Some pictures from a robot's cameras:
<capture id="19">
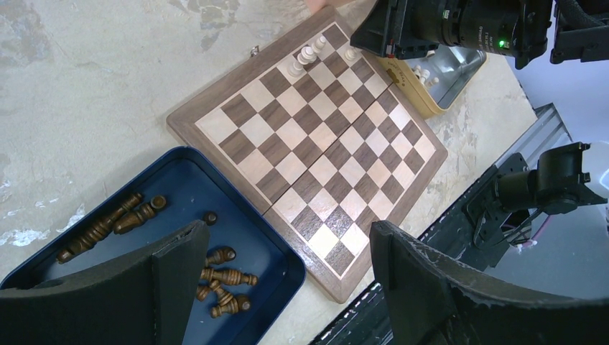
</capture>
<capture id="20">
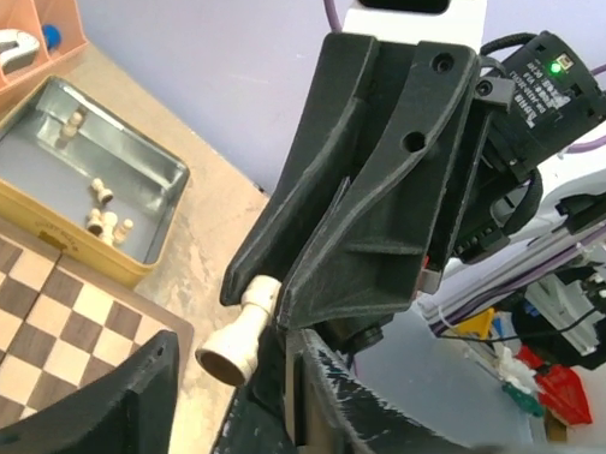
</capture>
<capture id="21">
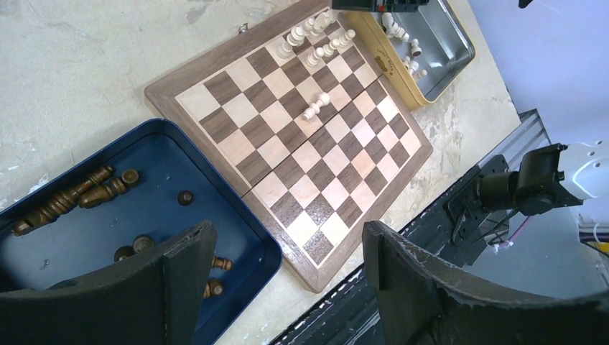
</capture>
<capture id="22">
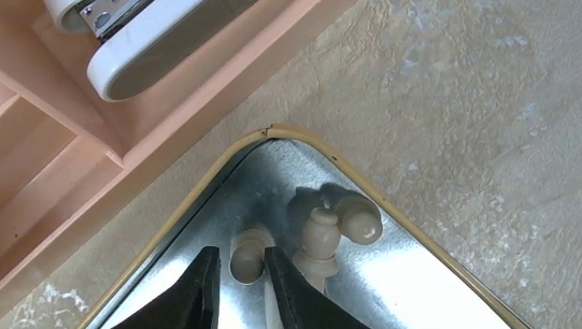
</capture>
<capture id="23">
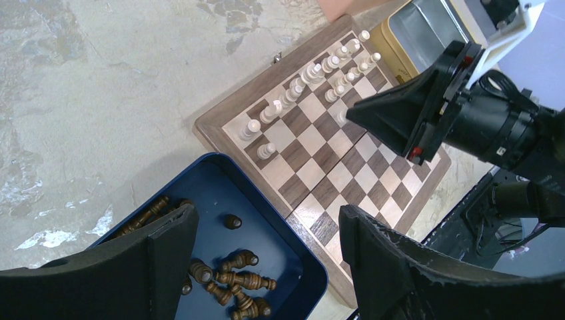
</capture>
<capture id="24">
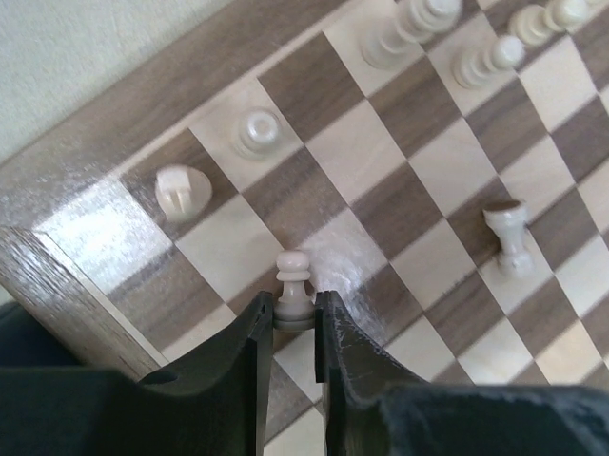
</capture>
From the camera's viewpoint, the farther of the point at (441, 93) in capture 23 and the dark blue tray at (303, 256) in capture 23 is the dark blue tray at (303, 256) in capture 23.
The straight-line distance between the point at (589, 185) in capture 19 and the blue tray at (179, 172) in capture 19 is 19.8 in.
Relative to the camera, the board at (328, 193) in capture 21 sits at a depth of 14.9 in.
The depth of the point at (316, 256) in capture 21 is 14.1 in.
